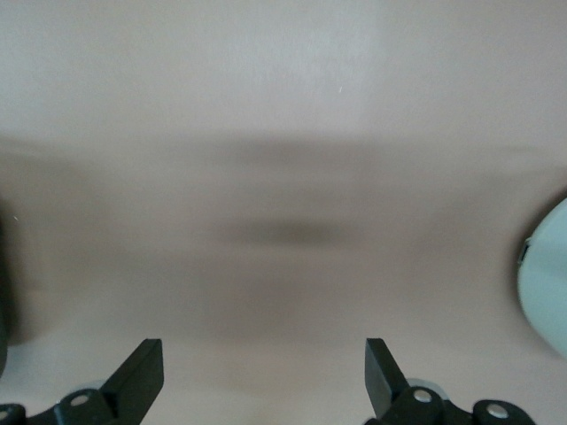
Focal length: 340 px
With respect to the fingers, the pot near [549, 280] is located on the right.
Only counting the approach direction, the pot near [549, 280] is forward of the fingertip plane by 7.6 in.
